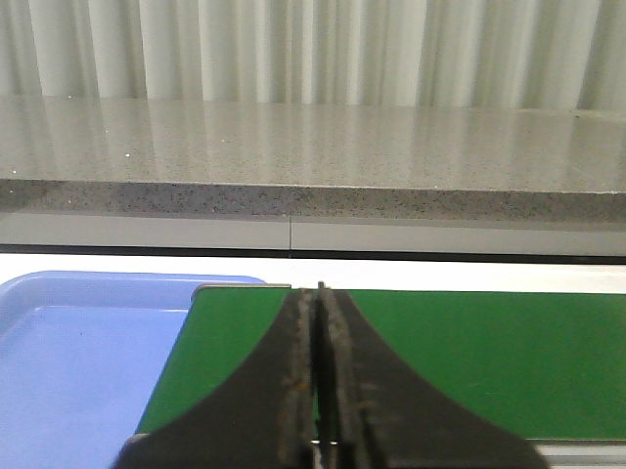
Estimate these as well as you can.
- Find how much deeper the point at column 412, row 173 is than the point at column 242, row 369 in this image. [mm] Roughly is fine.
- about 530 millimeters
- Find how much deeper the point at column 16, row 50 is than the point at column 180, row 248 in this image. [mm] Roughly is fine.
- about 501 millimeters
- By what amount is the point at column 339, row 78 deeper than the point at column 252, row 218 (mm)? Roughly is fine.
- about 496 millimeters
- What's the camera depth reading for the point at column 110, row 98 (mm)? Roughly is fine.
- about 1122 millimeters
